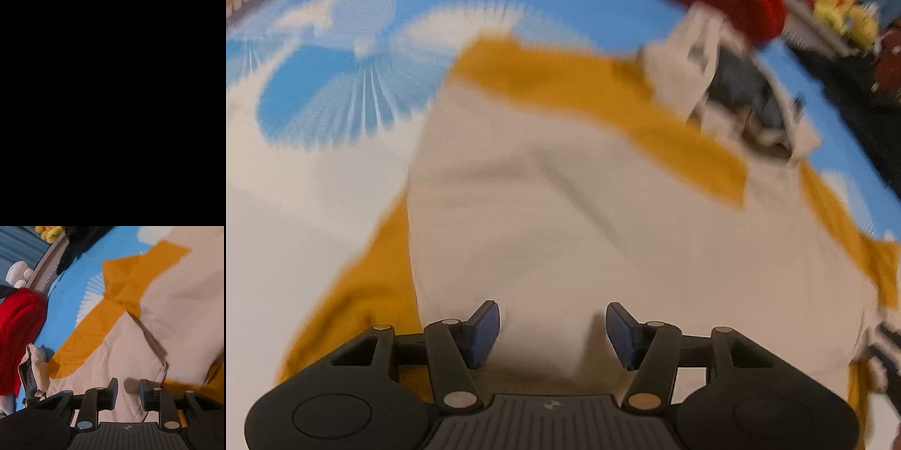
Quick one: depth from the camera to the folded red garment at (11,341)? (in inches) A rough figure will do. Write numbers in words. Twenty-three inches.
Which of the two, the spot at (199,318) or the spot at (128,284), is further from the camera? The spot at (128,284).
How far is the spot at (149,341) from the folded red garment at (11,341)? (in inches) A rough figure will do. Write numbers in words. Twenty-six inches.
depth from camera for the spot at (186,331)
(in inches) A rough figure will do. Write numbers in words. Five inches.
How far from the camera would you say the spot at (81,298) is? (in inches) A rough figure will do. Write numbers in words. Sixteen inches.
